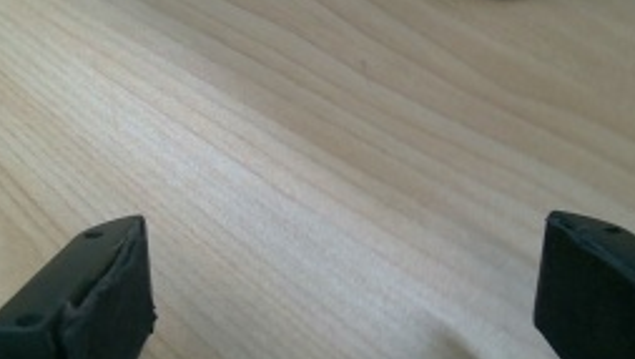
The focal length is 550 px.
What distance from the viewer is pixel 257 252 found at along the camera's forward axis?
12.2 centimetres

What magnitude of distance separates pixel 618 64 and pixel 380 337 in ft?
0.378

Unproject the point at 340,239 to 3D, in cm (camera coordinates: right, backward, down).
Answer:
(0.5, -12.6, 1.4)

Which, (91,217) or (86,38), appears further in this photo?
(86,38)

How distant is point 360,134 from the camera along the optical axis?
0.142m

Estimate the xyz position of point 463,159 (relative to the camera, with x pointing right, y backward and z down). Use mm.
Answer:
(37, -142, -5)

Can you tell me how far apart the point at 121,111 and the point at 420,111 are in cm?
7.8

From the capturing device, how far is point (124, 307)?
0.078m

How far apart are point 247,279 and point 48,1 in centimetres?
10.1

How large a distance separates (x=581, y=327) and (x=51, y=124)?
0.122 meters

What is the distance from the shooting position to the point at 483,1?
0.175 metres

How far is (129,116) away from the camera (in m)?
0.137

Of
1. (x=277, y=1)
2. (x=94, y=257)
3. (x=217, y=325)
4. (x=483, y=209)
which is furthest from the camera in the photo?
(x=277, y=1)

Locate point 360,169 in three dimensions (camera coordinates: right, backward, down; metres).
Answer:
(0.011, -0.137, -0.002)

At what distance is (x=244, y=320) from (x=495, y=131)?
0.274 feet

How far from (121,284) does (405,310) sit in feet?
0.212

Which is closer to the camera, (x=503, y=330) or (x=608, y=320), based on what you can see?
(x=608, y=320)

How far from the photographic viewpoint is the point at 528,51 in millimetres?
165

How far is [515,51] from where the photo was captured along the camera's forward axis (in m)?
0.165

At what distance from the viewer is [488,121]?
150 mm

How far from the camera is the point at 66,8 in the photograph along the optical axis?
0.153 metres

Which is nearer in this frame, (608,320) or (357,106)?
(608,320)

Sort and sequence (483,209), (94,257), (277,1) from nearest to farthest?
(94,257) < (483,209) < (277,1)
